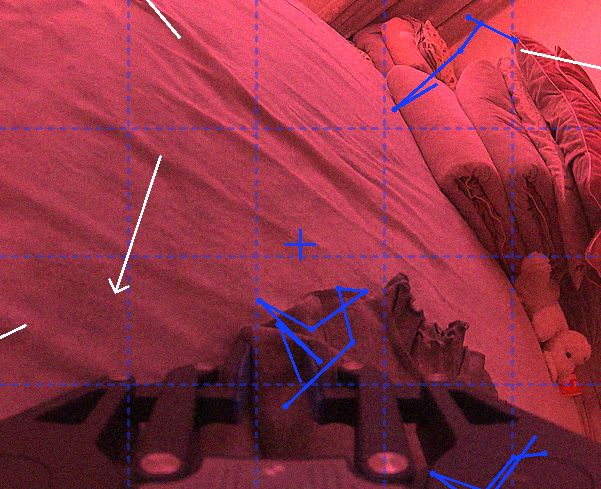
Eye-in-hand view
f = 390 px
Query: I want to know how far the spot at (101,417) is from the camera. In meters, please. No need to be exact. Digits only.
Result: 0.07
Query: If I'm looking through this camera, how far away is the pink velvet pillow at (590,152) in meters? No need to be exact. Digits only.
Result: 0.63
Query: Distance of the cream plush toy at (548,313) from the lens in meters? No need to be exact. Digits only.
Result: 0.76
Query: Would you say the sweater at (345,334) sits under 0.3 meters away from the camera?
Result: yes
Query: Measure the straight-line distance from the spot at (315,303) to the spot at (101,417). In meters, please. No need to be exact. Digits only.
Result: 0.13
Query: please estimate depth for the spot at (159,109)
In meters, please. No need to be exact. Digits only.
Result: 0.20
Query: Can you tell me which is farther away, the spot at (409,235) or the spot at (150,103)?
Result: spot at (409,235)
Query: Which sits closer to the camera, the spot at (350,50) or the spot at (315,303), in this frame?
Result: spot at (315,303)
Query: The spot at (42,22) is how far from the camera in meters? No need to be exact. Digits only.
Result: 0.16
